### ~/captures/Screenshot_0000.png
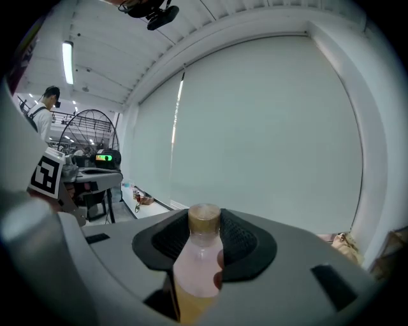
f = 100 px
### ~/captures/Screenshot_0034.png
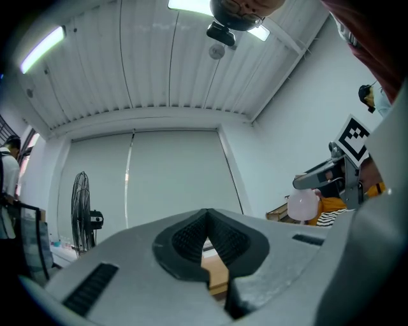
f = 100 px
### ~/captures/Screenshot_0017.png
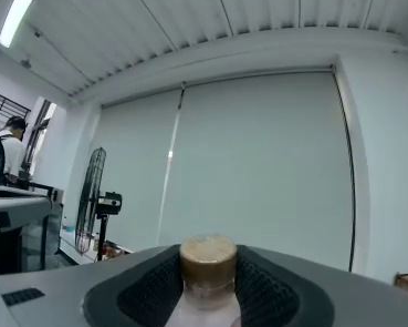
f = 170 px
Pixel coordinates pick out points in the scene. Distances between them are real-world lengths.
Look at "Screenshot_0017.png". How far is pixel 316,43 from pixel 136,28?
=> 6.5ft
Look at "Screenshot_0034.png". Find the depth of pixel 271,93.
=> 5.4ft
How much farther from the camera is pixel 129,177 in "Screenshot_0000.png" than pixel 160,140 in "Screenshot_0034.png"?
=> 1.0ft
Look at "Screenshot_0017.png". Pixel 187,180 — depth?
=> 5.5ft
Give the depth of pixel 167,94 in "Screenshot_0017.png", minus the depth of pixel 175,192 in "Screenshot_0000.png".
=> 3.7ft
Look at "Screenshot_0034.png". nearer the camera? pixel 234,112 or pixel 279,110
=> Pixel 279,110
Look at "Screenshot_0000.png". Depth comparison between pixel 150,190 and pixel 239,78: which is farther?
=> Pixel 150,190
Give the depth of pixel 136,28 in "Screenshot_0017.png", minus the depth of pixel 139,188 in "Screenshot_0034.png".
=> 1.1ft
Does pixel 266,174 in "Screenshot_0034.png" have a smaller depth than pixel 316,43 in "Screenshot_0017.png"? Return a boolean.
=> False
